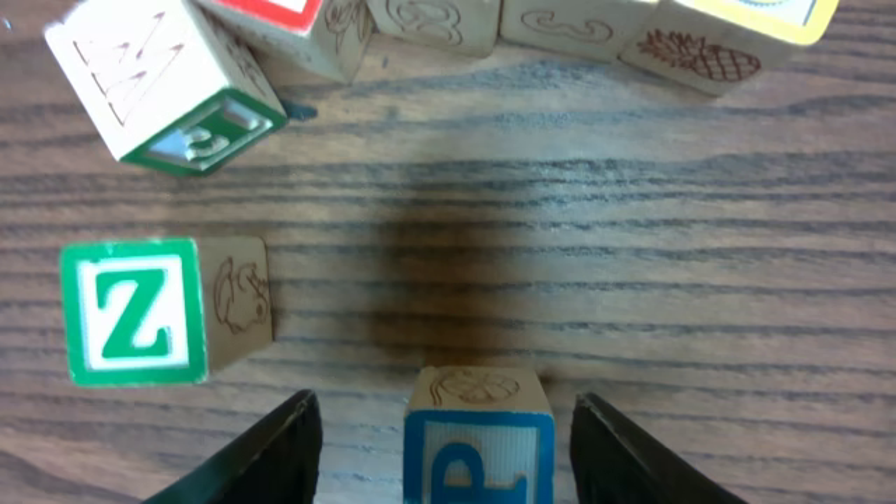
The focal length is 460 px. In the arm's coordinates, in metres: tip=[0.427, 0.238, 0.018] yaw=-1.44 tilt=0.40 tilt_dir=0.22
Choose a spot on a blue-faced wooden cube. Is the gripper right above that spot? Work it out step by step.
Blue-faced wooden cube: at (480, 419)
Where the gripper would land: (442, 417)
Offset right in the picture: about 0.007 m
Offset up in the picture: about 0.002 m
Picture right, in the arm's axes = (cos(yaw), sin(yaw)) = (cos(-1.44), sin(-1.44)) = (0.130, -0.991)
Picture up, in the arm's axes = (-sin(yaw), cos(yaw)) = (0.991, 0.130)
Move = offset right * picture right + offset up * picture up = 0.007 * (0.130, -0.991) + 0.002 * (0.991, 0.130) = (0.003, -0.007) m
New position = tip + move = (0.427, 0.238) + (0.003, -0.007) = (0.430, 0.231) m
Distance to move = sqrt(0.003^2 + (-0.007)^2) = 0.008 m
Lined up (within 0.02 m)? 0.008 < 0.02, so yes
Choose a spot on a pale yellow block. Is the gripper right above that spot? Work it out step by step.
Pale yellow block: at (707, 42)
Where the gripper would land: (442, 417)
Offset right in the picture: about 0.053 m
Offset up in the picture: about 0.077 m
Picture right, in the arm's axes = (cos(yaw), sin(yaw)) = (cos(-1.44), sin(-1.44)) = (0.130, -0.991)
Picture up, in the arm's axes = (-sin(yaw), cos(yaw)) = (0.991, 0.130)
Move = offset right * picture right + offset up * picture up = 0.053 * (0.130, -0.991) + 0.077 * (0.991, 0.130) = (0.083, -0.043) m
New position = tip + move = (0.427, 0.238) + (0.083, -0.043) = (0.510, 0.195) m
Distance to move = sqrt(0.083^2 + (-0.043)^2) = 0.093 m
Lined up (within 0.02 m)? 0.093 >= 0.02, so no
